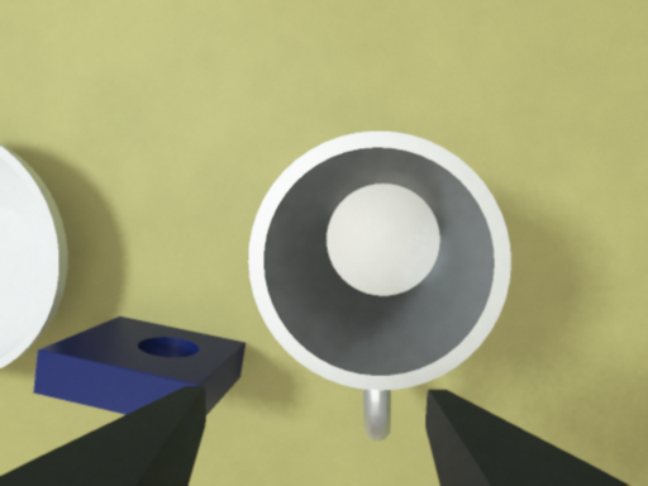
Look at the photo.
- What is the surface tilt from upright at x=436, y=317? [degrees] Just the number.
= 3
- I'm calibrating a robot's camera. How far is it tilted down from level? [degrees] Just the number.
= 81
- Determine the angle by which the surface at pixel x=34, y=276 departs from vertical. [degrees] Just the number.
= 64
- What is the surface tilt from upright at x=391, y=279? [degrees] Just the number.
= 90
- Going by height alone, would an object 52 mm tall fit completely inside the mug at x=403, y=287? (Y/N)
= Y
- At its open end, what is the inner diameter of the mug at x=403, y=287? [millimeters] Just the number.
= 73
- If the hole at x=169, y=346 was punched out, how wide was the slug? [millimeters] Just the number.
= 30
